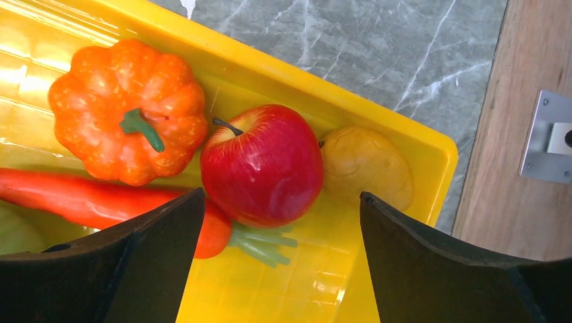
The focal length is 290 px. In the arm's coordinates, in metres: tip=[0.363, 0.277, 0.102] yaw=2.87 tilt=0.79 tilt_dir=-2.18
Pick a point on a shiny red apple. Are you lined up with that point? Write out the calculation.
Shiny red apple: pixel (263, 165)
Where the gripper would land if it went straight down: (270, 188)
Gap right in the image ≈ -0.004 m
Gap up in the image ≈ 0.013 m
Image right, in the arm's axes = (cos(yaw), sin(yaw)) = (cos(2.87), sin(2.87)) = (-0.963, 0.268)
Image up, in the arm's axes = (-sin(yaw), cos(yaw)) = (-0.268, -0.963)
Move = gap right · image right + gap up · image up = -0.004 · (-0.963, 0.268) + 0.013 · (-0.268, -0.963) = (0.000, -0.014) m
New position = tip + move = (0.363, 0.277) + (0.000, -0.014) = (0.363, 0.263) m
Length of the move = √(0.000² + (-0.014)²) = 0.014 m
Lined up (within 0.02 m)? 0.014 < 0.02, so yes
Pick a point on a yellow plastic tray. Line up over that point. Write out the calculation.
Yellow plastic tray: pixel (378, 114)
Where the gripper would land if it went straight down: (270, 188)
Gap right in the image ≈ 0.075 m
Gap up in the image ≈ 0.043 m
Image right, in the arm's axes = (cos(yaw), sin(yaw)) = (cos(2.87), sin(2.87)) = (-0.963, 0.268)
Image up, in the arm's axes = (-sin(yaw), cos(yaw)) = (-0.268, -0.963)
Move = gap right · image right + gap up · image up = 0.075 · (-0.963, 0.268) + 0.043 · (-0.268, -0.963) = (-0.084, -0.021) m
New position = tip + move = (0.363, 0.277) + (-0.084, -0.021) = (0.279, 0.256) m
Length of the move = √((-0.084)² + (-0.021)²) = 0.087 m
Already lined up (within 0.02 m)? 0.087 ≥ 0.02, so no
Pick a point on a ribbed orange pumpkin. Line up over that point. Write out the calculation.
Ribbed orange pumpkin: pixel (129, 108)
Where the gripper would land if it went straight down: (270, 188)
Gap right in the image ≈ -0.072 m
Gap up in the image ≈ 0.045 m
Image right, in the arm's axes = (cos(yaw), sin(yaw)) = (cos(2.87), sin(2.87)) = (-0.963, 0.268)
Image up, in the arm's axes = (-sin(yaw), cos(yaw)) = (-0.268, -0.963)
Move = gap right · image right + gap up · image up = -0.072 · (-0.963, 0.268) + 0.045 · (-0.268, -0.963) = (0.057, -0.063) m
New position = tip + move = (0.363, 0.277) + (0.057, -0.063) = (0.420, 0.214) m
Length of the move = √(0.057² + (-0.063)²) = 0.085 m
Already lined up (within 0.02 m)? 0.085 ≥ 0.02, so no
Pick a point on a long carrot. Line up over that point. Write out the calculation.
Long carrot: pixel (81, 198)
Where the gripper would land if it went straight down: (270, 188)
Gap right in the image ≈ -0.104 m
Gap up in the image ≈ -0.005 m
Image right, in the arm's axes = (cos(yaw), sin(yaw)) = (cos(2.87), sin(2.87)) = (-0.963, 0.268)
Image up, in the arm's axes = (-sin(yaw), cos(yaw)) = (-0.268, -0.963)
Move = gap right · image right + gap up · image up = -0.104 · (-0.963, 0.268) + (-0.005) · (-0.268, -0.963) = (0.101, -0.023) m
New position = tip + move = (0.363, 0.277) + (0.101, -0.023) = (0.464, 0.254) m
Length of the move = √(0.101² + (-0.023)²) = 0.104 m
Already lined up (within 0.02 m)? 0.104 ≥ 0.02, so no
